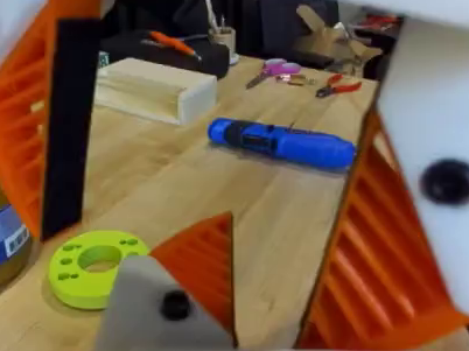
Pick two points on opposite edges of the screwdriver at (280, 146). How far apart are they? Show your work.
Physical size ≈ 4.8 cm
Edge pixels: (278, 160), (284, 126)
Size in the image = √((284 - 278)² + (160 - 126)²) = 35 px
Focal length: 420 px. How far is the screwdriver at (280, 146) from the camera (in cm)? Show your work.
Depth = focal length × physical size / size in the image = 420 × 4.8 / 35 = 57.6 cm
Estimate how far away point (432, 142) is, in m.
0.095
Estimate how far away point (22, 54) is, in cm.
14.9
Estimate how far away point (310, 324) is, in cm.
14.3
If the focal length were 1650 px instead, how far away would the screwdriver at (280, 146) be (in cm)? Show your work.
Depth = focal length × physical size / size in the image = 1650 × 4.8 / 35 = 226.3 cm
